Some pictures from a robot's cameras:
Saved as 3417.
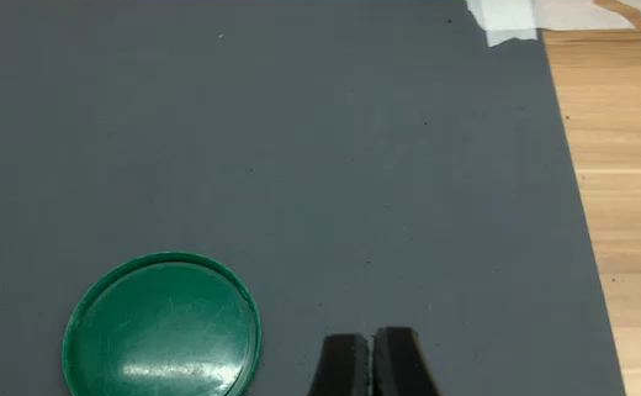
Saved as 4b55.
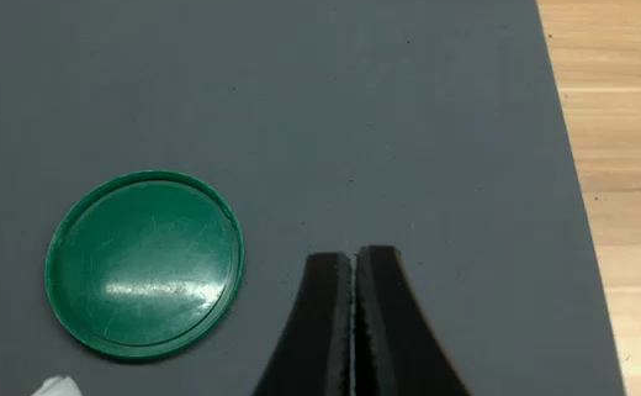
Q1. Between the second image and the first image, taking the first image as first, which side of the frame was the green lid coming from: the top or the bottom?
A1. the bottom

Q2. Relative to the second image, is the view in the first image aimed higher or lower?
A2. higher

